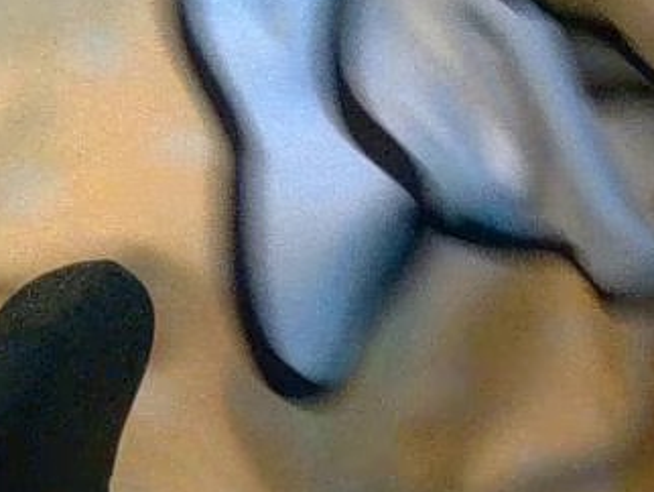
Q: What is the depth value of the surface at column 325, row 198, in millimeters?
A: It's about 140mm away.
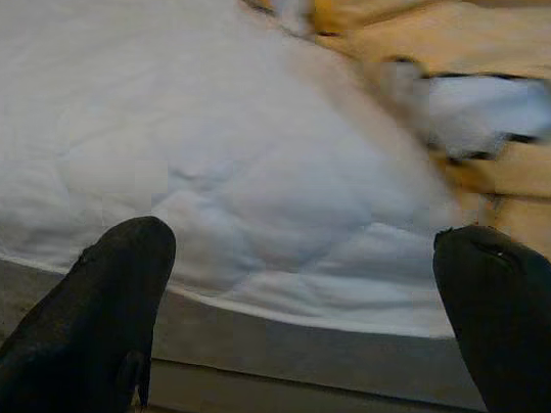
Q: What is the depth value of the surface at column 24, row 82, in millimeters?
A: It's about 513mm away.
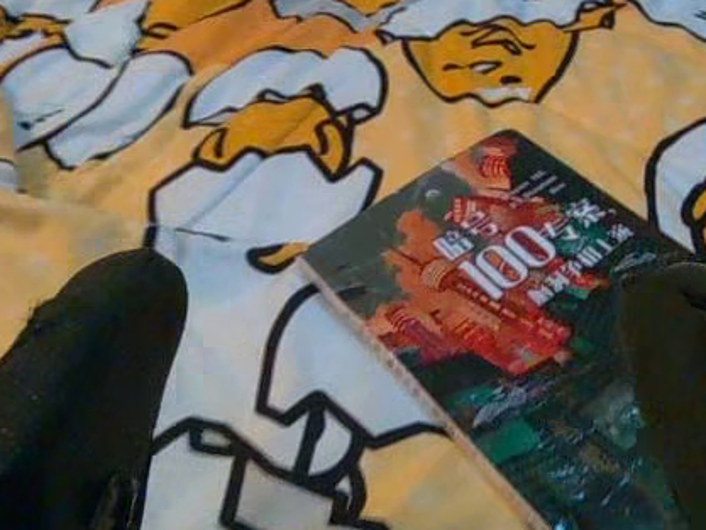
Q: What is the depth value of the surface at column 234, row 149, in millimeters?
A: It's about 423mm away.
